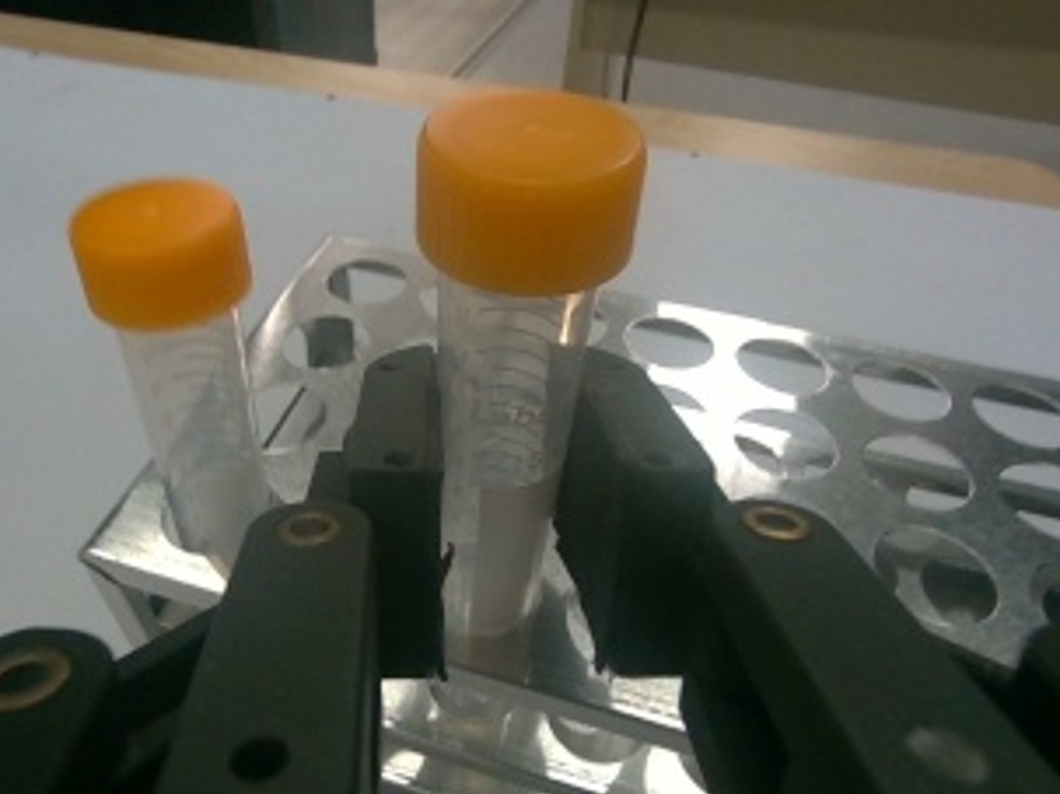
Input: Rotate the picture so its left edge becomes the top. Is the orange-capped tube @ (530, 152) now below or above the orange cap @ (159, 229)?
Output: below
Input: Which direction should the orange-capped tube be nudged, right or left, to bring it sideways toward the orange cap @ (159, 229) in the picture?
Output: left
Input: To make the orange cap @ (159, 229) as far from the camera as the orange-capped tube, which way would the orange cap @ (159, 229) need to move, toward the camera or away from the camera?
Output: toward the camera
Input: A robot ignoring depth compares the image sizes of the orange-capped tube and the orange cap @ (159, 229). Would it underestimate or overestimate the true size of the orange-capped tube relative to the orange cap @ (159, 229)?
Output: overestimate
